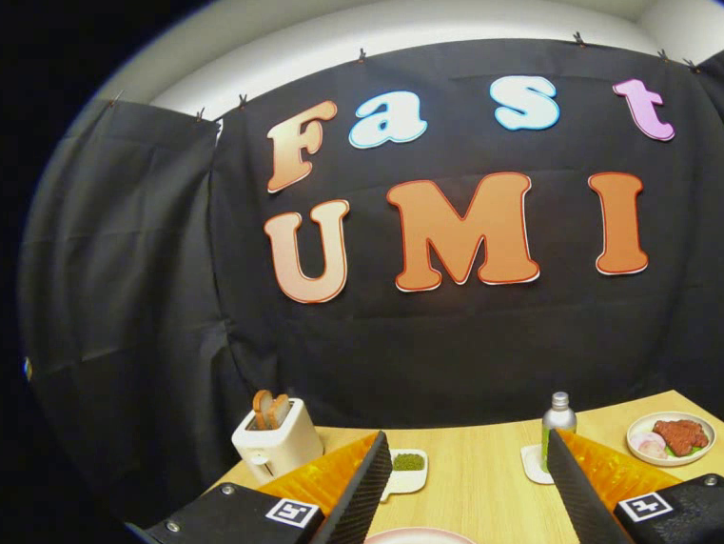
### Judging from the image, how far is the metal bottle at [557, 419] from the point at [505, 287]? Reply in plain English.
The distance from the metal bottle at [557, 419] to the point at [505, 287] is 40.7 cm.

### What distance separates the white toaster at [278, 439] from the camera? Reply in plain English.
The white toaster at [278, 439] sits 45.7 cm from the camera.

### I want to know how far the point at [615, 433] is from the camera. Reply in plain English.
The point at [615, 433] appears at a camera distance of 39.3 cm.

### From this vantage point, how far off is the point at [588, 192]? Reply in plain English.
From the lens, the point at [588, 192] is about 61.1 cm away.

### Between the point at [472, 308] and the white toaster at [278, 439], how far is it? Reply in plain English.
The real-world distance between the white toaster at [278, 439] and the point at [472, 308] is approximately 55.3 cm.

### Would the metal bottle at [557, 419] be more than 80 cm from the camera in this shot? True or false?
false

